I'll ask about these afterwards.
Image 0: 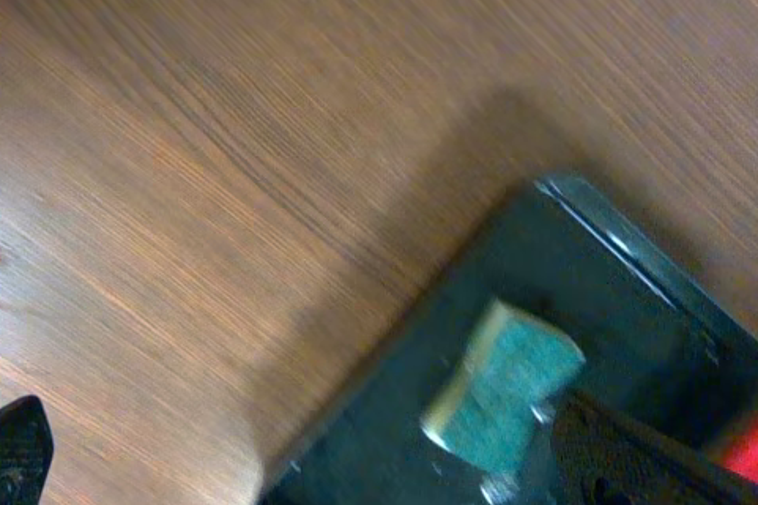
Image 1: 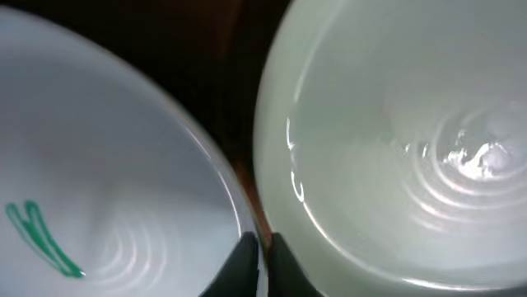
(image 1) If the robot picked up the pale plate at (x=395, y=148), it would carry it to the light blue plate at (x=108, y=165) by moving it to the left in the frame.
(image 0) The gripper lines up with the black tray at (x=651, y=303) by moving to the right.
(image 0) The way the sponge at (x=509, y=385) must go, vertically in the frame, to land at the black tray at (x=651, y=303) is up.
